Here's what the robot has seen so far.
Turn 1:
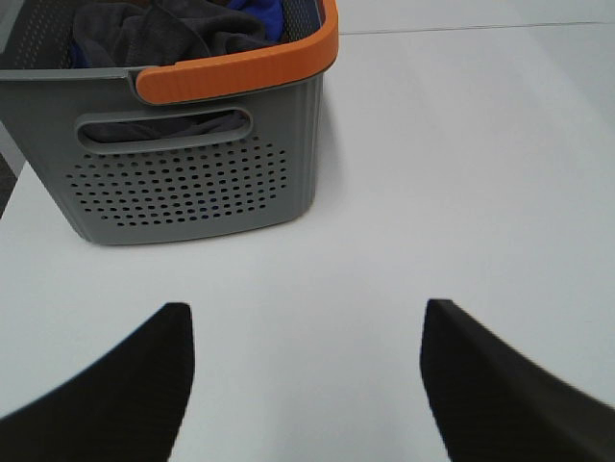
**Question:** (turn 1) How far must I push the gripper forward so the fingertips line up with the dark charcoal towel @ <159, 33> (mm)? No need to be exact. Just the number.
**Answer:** 380

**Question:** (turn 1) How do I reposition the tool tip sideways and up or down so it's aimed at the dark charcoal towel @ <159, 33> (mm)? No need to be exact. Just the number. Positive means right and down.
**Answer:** -133, -67

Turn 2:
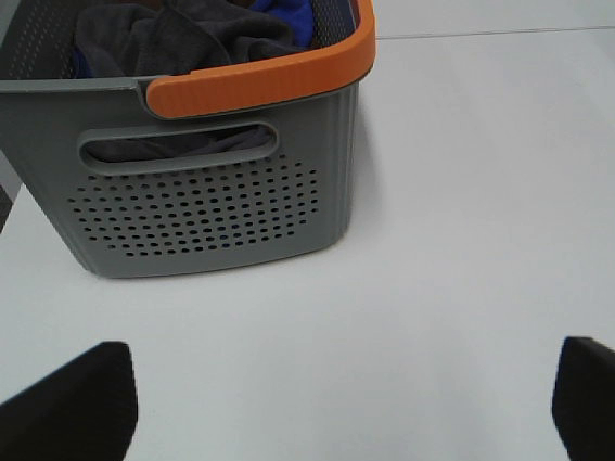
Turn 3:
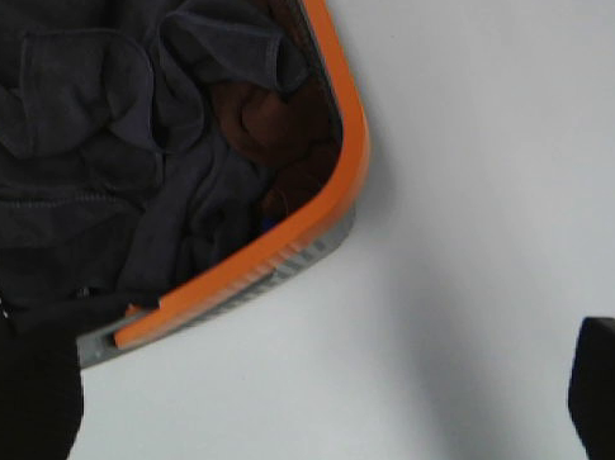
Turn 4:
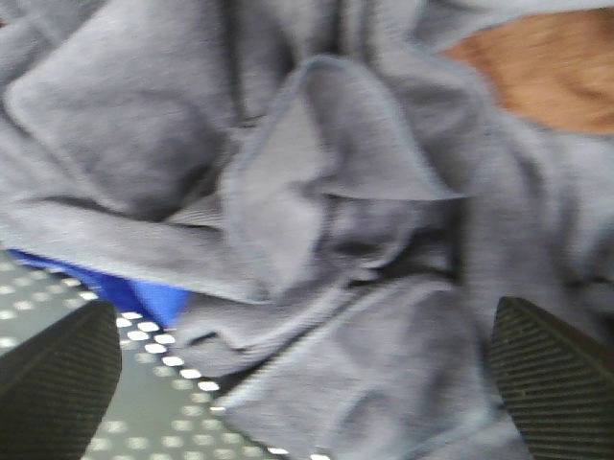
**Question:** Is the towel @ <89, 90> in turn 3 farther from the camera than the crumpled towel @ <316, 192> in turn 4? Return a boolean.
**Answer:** True

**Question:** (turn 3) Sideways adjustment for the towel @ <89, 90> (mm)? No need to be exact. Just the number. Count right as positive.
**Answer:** -142

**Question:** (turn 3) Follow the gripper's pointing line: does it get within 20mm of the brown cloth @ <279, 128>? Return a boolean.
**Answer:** False

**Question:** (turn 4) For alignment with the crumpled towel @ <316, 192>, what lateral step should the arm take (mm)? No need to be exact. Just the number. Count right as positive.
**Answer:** +6

